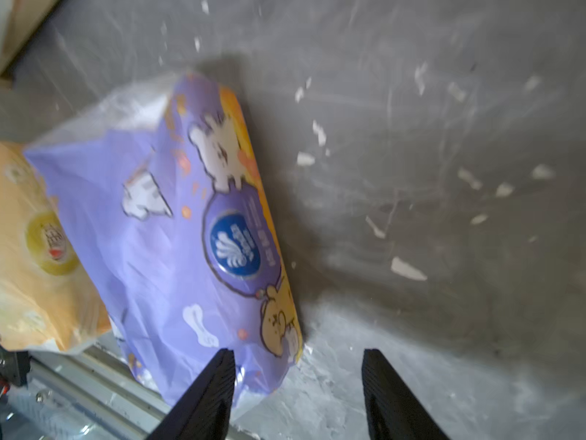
Is more or less of the lavender plastic-wrapped tissue pack at (158, 199) found on the photo's right half than on its left half?
less
If the pale yellow pack at (26, 289) got shoved toward the lavender plastic-wrapped tissue pack at (158, 199), would it move to the right from the camera's view?
yes
If the pale yellow pack at (26, 289) were slid straight up to the top edge of the photo, would it still be in the right half?
no
